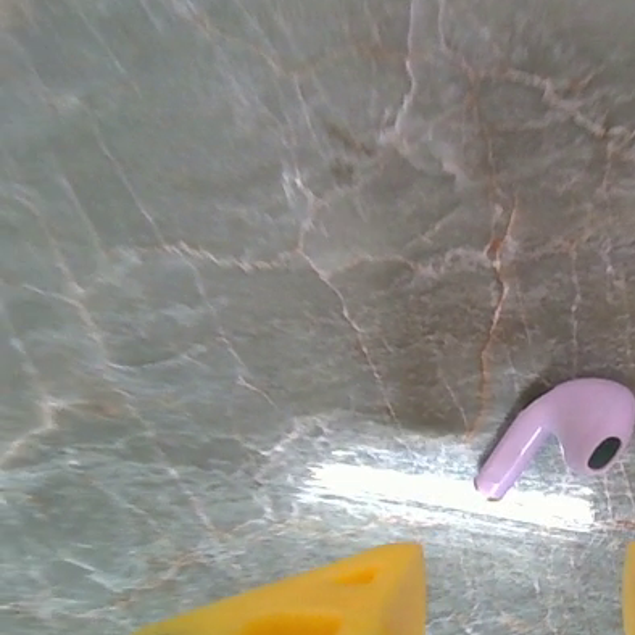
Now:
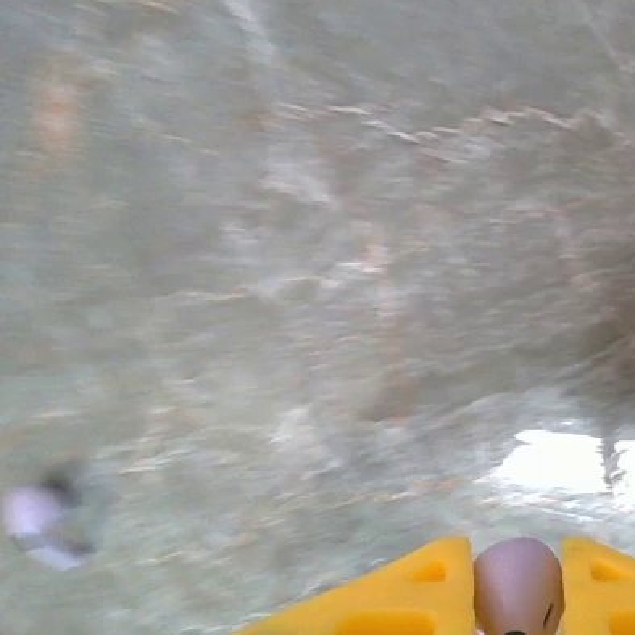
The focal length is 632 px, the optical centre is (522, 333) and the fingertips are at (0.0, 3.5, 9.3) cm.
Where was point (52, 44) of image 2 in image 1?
out of view
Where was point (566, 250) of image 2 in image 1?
out of view
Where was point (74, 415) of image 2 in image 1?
out of view
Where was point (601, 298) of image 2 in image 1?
out of view
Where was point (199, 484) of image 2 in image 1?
[90, 508]
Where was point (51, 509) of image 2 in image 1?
out of view
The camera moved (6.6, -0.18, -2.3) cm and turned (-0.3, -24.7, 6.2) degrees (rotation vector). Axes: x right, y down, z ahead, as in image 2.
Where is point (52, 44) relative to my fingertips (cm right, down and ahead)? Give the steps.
Match in image 1: out of view, so can't triangulate
Depth by eye ~ 13.0 cm
Right of the camera = (x - centre x) * depth / focal length = (52 - 522) * 13.0 / 632 = -9.7 cm
Down from the camera = (y - centre y) * depth / focal length = (44 - 333) * 13.0 / 632 = -5.9 cm
Offset = (right, down, depth) - fingertips = (-9.7, -5.9, 13.0) - (0.0, 3.5, 9.3) = (-9.7, -9.4, 3.7) cm
Between the fingers? no
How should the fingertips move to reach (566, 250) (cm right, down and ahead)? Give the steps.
Match in image 1: out of view, so can't triangulate
Depth by eye ~ 10.2 cm
Right of the camera = (x - centre x) * depth / focal length = (566 - 522) * 10.2 / 632 = 0.7 cm
Down from the camera = (y - centre y) * depth / focal length = (250 - 333) * 10.2 / 632 = -1.3 cm
Offset = (right, down, depth) - fingertips = (0.7, -1.3, 10.2) - (0.0, 3.5, 9.3) = (0.7, -4.8, 0.9) cm
Between the fingers? no
